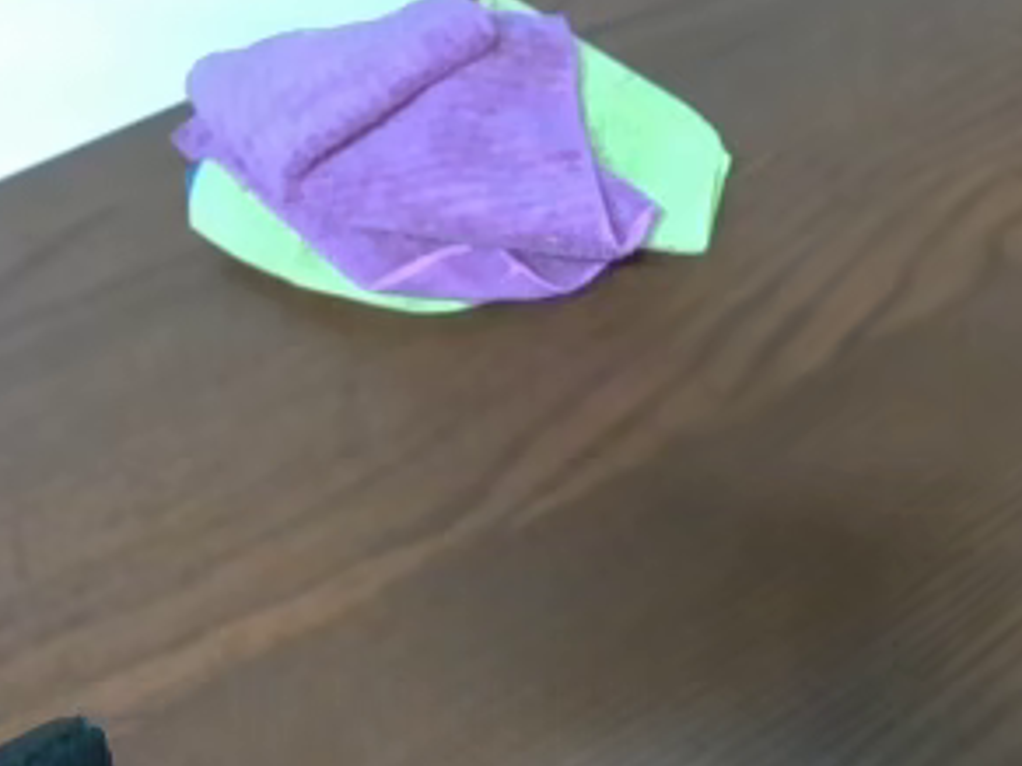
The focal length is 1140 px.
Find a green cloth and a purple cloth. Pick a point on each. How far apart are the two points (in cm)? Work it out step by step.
Green cloth: at (656, 141), depth: about 48.5 cm
Purple cloth: at (393, 124), depth: about 45.3 cm
Gap in the image plane: about 10.5 cm
Depth gap = 48.5 - 45.3 = 3.2 cm
Distance = sqrt(gap in the image plane^2 + depth gap^2) = sqrt(10.5^2 + 3.2^2) = 11.0 cm
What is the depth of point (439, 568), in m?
0.404
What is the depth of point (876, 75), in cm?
53.8
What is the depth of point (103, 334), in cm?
50.5
